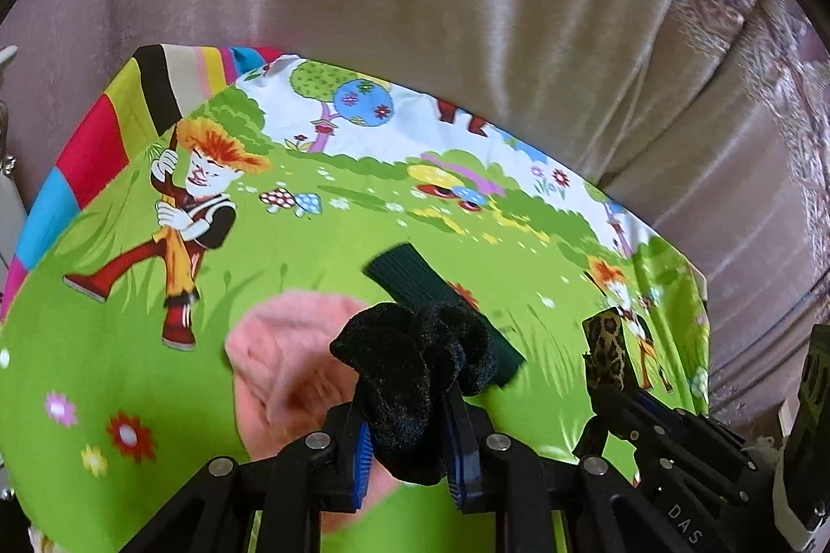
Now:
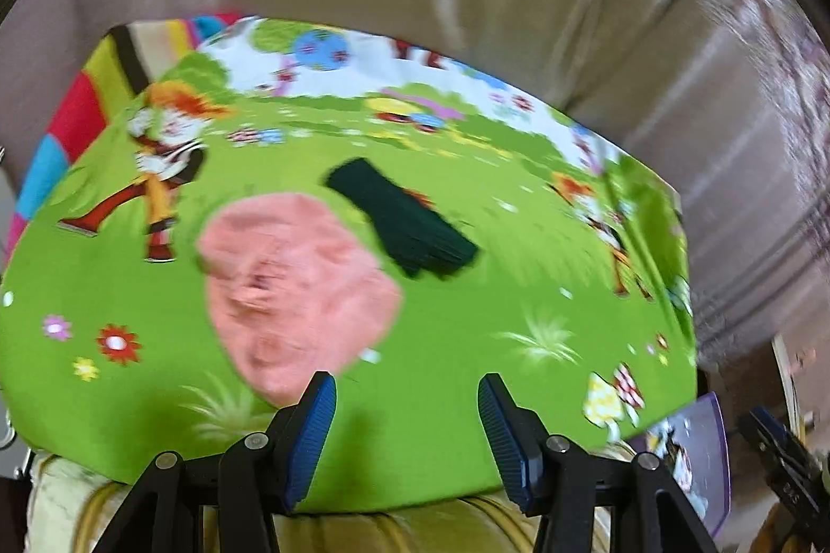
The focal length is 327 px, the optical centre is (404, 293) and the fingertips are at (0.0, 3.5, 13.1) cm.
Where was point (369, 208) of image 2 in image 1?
[414, 307]
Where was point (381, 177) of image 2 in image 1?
[426, 268]
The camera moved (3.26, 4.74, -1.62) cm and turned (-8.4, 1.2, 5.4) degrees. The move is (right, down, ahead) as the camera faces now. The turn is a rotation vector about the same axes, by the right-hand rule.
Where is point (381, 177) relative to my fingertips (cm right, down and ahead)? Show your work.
In image 1: (426, 268)
Lens distortion: too large to triangulate
Depth ~ 30.3 cm
Right of the camera ~ -2.3 cm
Down from the camera ~ -11.3 cm
From the fingertips = (right, down, depth) - fingertips = (-2.3, -11.3, 30.3) - (0.0, 3.5, 13.1) = (-2.3, -14.8, 17.2) cm
Between the fingers? no
